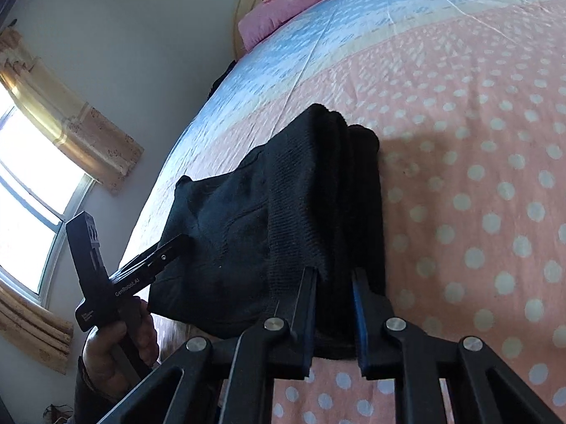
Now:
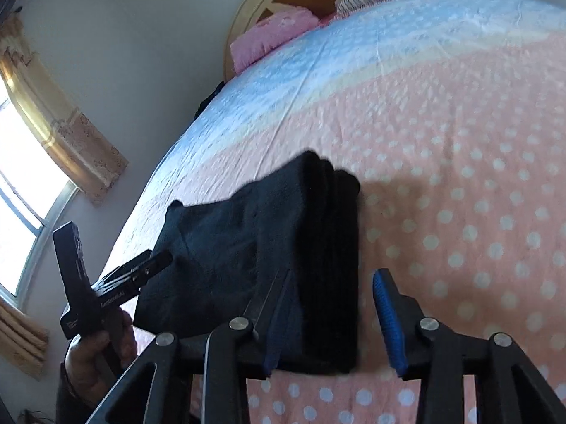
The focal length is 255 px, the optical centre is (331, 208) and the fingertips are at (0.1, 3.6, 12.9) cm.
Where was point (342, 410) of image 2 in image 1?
[361, 399]
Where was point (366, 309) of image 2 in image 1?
[391, 281]
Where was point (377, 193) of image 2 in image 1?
[398, 150]
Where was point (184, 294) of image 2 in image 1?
[194, 274]
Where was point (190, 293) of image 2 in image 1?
[200, 272]
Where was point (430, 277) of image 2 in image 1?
[463, 243]
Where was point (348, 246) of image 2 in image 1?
[368, 208]
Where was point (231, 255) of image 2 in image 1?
[242, 228]
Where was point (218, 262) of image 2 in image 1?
[228, 236]
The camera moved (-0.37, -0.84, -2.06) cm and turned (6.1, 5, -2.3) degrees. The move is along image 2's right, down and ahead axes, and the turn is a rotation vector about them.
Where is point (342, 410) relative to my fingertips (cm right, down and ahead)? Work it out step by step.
Same point in image 1: (361, 399)
Lens distortion: too large to triangulate
Depth by eye ~ 11.4 cm
Right of the camera ~ 0.6 cm
Down from the camera ~ 11.8 cm
Offset = (right, down, depth) - fingertips = (0.6, 11.8, 11.4) - (0.1, 3.6, 12.9) = (0.5, 8.2, -1.5) cm
Between the fingers? no
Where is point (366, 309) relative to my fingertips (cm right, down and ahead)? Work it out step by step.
Same point in image 1: (391, 281)
Lens distortion: small
Corrected for the turn = (391, 281) rotated by (-6.1, -5, 2.3) degrees = (366, 312)
Shift in y = 312 - 309 = 3 px, too small to triangulate
Depth by eye ~ 14.4 cm
Right of the camera ~ 2.1 cm
Down from the camera ~ 6.0 cm
Offset = (right, down, depth) - fingertips = (2.1, 6.0, 14.4) - (0.1, 3.6, 12.9) = (2.0, 2.4, 1.5) cm
Between the fingers? no
